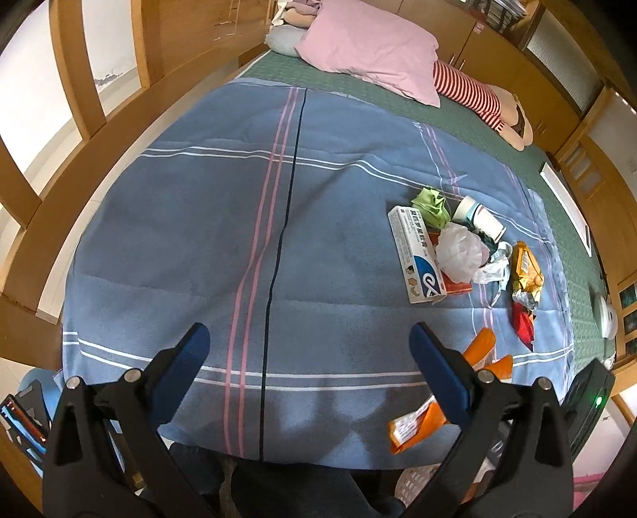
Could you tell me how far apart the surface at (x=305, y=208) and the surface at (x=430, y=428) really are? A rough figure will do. Approximately 28 cm.
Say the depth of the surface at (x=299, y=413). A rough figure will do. Approximately 21 cm.
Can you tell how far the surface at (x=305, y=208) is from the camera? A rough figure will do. Approximately 31 cm.
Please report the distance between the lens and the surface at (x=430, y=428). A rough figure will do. Approximately 15 cm.
